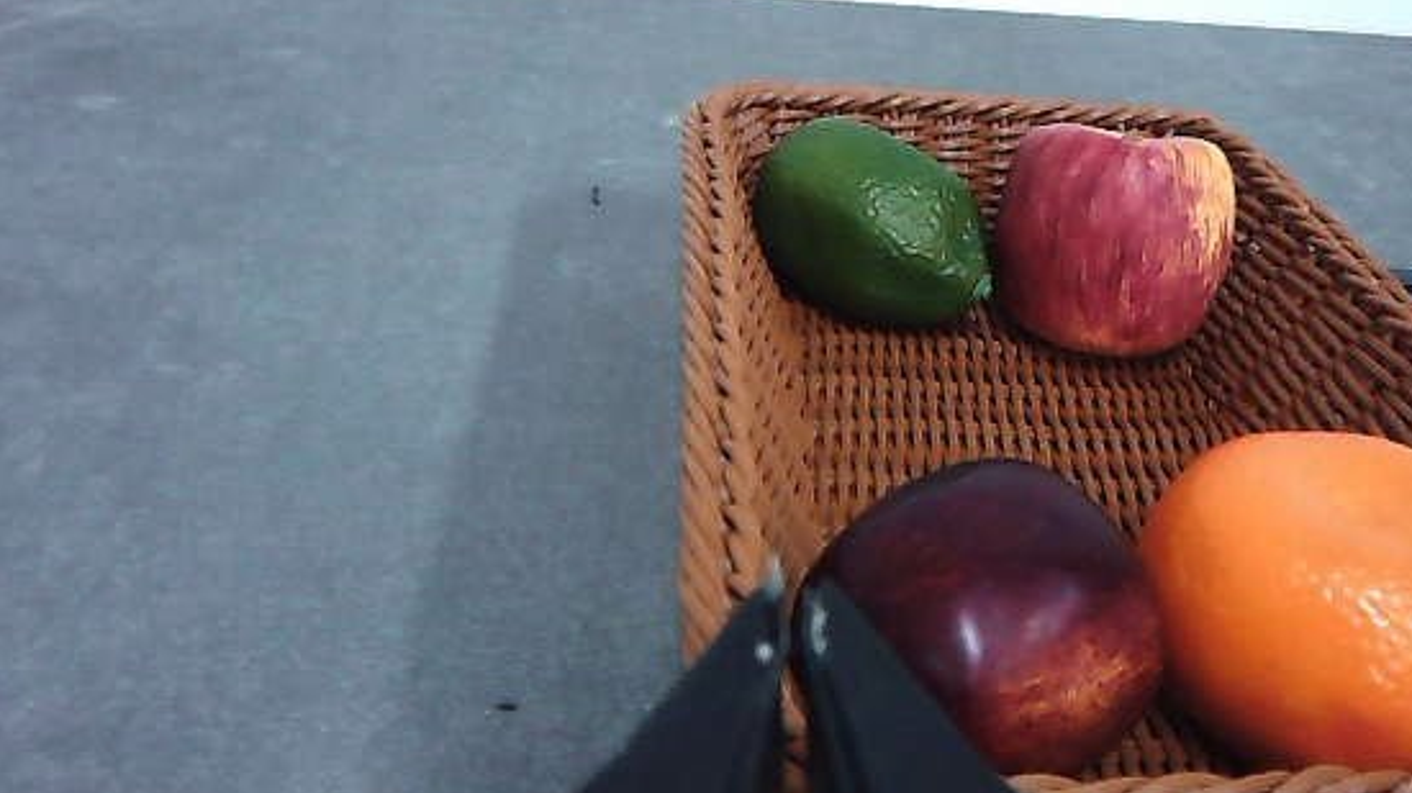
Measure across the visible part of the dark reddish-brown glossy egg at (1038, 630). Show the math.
Real size ≈ 5.8 cm
Edge pixels: (902, 489), (1130, 725)
Apparent size = √((1130 − 902)² + (725 − 489)²) = 328 px
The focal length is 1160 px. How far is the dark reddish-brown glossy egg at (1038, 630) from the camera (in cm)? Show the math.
Depth = focal length × real size / apparent size = 1160 × 5.8 / 328 = 20.5 cm
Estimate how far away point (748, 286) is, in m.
0.31
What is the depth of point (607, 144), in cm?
50.9
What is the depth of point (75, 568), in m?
0.28
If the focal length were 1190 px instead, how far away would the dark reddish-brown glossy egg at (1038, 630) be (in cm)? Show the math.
Depth = focal length × real size / apparent size = 1190 × 5.8 / 328 = 21.0 cm
